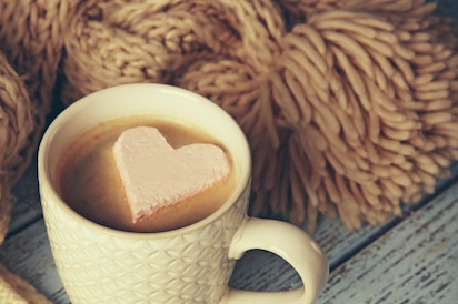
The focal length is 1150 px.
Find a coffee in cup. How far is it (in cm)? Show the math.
Position in the image: (110, 191)
Endpoints: (52, 175), (235, 175)
Apparent size = 235 - 52 = 183 px
Physical size ≈ 7.8 cm
Distance from the camera = focal length · physical size / apparent size = 1150 · 7.8 / 183 = 49.0 cm
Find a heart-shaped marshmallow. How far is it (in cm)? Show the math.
Position in the image: (165, 169)
Endpoints: (118, 169), (229, 169)
Apparent size = 229 - 118 = 111 px
Physical size ≈ 4.7 cm
Distance from the camera = focal length · physical size / apparent size = 1150 · 4.7 / 111 = 48.7 cm
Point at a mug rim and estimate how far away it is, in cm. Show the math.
Position in the image: (140, 88)
Endpoints: (38, 150), (249, 161)
Apparent size = √((249 - 38)² + (161 - 150)²) = 211 px
Physical size ≈ 8.8 cm
Distance from the camera = focal length · physical size / apparent size = 1150 · 8.8 / 211 = 48.0 cm
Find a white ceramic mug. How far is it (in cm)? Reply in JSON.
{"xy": [168, 261], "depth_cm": 45.6}
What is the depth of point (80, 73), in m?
0.557
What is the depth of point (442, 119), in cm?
52.2
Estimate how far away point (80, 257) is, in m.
0.467
